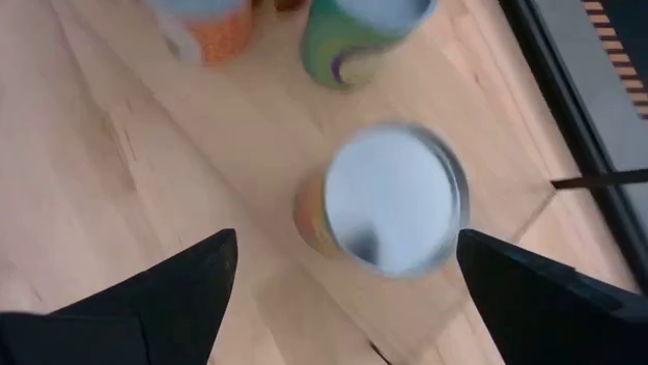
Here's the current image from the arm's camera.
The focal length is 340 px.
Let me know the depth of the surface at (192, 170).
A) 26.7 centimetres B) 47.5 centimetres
A)
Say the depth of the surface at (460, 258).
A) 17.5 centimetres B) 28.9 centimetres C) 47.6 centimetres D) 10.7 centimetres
D)
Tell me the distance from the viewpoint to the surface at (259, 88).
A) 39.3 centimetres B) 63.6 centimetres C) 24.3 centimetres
C)
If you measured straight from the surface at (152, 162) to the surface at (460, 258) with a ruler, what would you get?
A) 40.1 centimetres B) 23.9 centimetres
B)
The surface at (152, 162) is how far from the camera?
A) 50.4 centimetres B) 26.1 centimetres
B)
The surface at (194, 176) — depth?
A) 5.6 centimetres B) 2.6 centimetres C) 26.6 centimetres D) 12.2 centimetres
C)
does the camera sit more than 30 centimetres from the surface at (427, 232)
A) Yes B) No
B)
